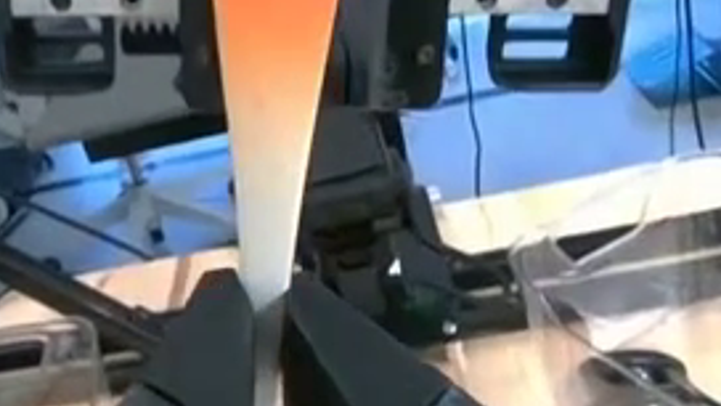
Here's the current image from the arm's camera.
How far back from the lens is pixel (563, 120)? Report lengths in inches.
108.9 inches

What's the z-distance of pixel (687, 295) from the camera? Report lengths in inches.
24.5 inches

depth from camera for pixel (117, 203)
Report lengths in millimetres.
2662 millimetres

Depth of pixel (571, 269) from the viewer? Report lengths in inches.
24.8 inches

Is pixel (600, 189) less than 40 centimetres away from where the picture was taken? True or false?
False

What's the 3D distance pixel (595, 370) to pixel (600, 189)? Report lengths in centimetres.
19.6 centimetres

